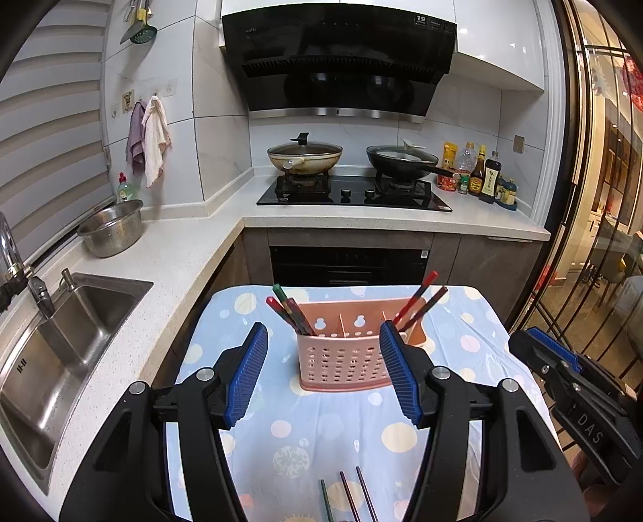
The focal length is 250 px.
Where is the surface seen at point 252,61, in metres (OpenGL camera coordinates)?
(-0.275, 0.786, -0.714)

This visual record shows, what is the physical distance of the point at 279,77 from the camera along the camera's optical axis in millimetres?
860

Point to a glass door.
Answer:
[595,201]

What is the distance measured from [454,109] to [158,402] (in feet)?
4.960

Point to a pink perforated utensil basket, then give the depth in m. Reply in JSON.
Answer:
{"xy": [346, 353], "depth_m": 0.295}

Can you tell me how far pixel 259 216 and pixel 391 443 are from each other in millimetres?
723

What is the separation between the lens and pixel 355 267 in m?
0.904

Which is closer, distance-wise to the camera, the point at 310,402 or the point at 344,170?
the point at 310,402

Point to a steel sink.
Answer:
[56,345]

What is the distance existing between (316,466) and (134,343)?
0.363 m

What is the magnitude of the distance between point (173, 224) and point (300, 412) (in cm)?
74.0

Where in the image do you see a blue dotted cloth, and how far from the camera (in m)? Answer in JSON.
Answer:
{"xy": [306, 434], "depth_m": 0.290}

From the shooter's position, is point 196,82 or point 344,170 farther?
point 344,170

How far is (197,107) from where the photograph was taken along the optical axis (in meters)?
0.616

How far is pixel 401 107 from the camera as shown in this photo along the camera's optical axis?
0.978m

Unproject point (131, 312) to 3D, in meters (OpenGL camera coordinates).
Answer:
(-0.394, -0.108, -0.390)

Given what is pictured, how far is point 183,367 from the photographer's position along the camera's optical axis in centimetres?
36.9

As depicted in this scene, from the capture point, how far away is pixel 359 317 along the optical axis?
34.8 centimetres

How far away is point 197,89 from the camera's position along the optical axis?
589 mm

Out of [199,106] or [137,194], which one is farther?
[137,194]

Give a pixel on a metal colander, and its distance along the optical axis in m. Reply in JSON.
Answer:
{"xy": [113, 227], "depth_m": 0.547}

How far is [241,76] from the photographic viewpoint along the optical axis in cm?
83.2
